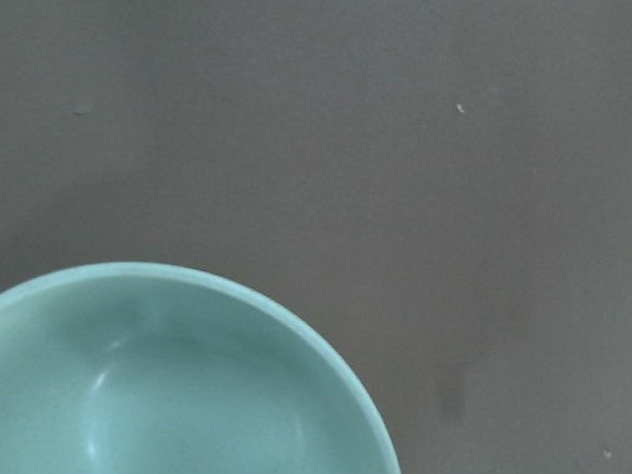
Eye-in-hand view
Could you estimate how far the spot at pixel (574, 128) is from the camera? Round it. About 19 cm.
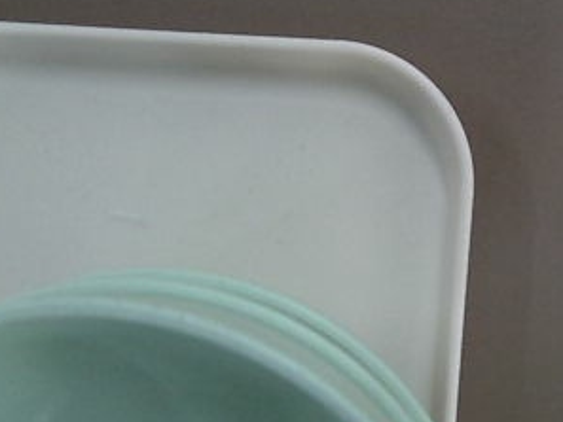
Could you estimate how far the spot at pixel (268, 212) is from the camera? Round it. About 23 cm.
